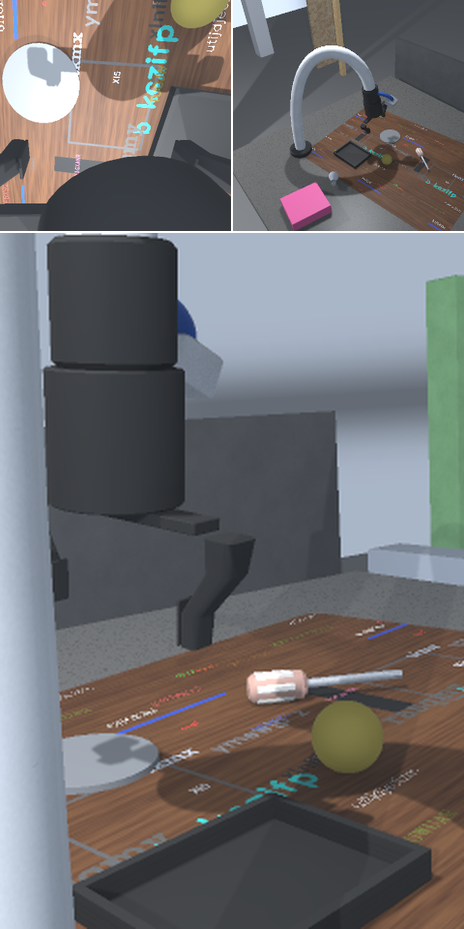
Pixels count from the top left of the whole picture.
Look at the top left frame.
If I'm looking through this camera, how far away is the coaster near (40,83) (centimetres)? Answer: 20.1 centimetres.
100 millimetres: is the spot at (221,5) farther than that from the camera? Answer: Yep.
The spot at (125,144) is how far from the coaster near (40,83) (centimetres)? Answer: 12.0 centimetres.
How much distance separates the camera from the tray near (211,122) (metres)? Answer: 0.237 metres.
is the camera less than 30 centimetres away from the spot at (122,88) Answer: Yep.
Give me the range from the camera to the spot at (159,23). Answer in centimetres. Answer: 20.4 centimetres.
